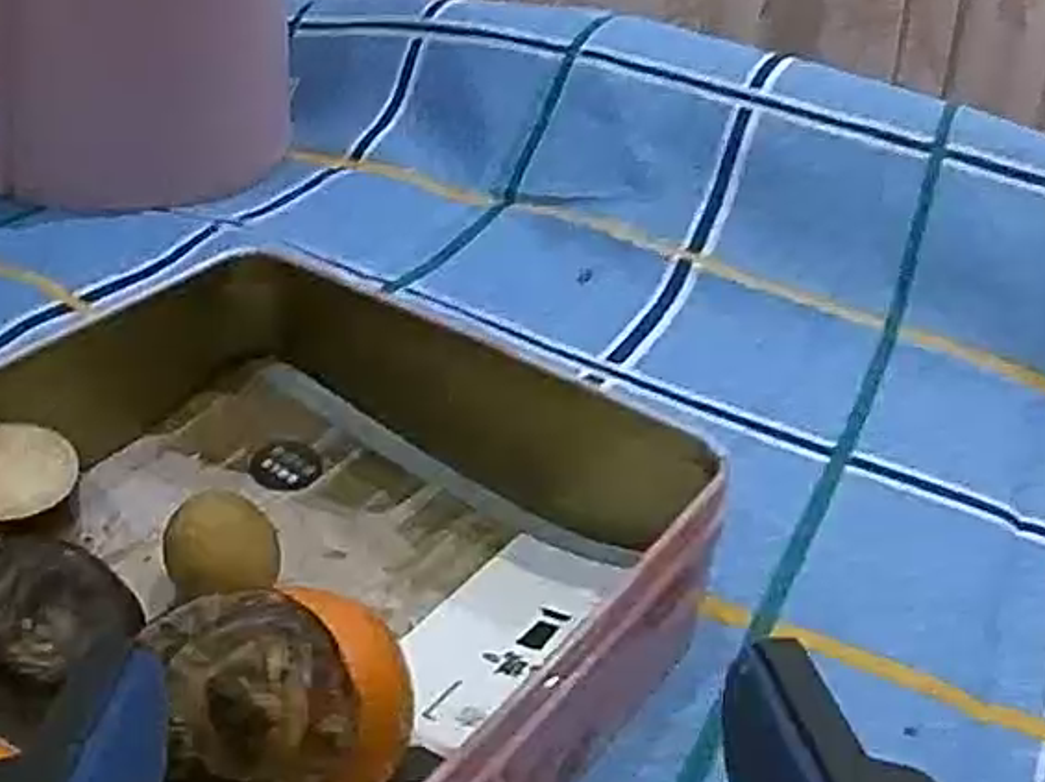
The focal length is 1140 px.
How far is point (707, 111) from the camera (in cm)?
42.8
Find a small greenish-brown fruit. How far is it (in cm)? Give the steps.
Pixel: (215, 546)
Edges: (164, 549), (276, 534)
Apparent span = √((276 − 164)² + (549 − 534)²) = 113 px
Real span ≈ 2.5 cm
Depth = focal length × real span ÷ apparent span = 1140 × 2.5 ÷ 113 = 25.2 cm
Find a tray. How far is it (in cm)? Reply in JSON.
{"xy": [542, 446], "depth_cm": 27.3}
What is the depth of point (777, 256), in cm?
39.8
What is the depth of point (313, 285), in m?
0.30
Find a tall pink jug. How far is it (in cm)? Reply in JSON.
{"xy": [122, 71], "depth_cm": 41.0}
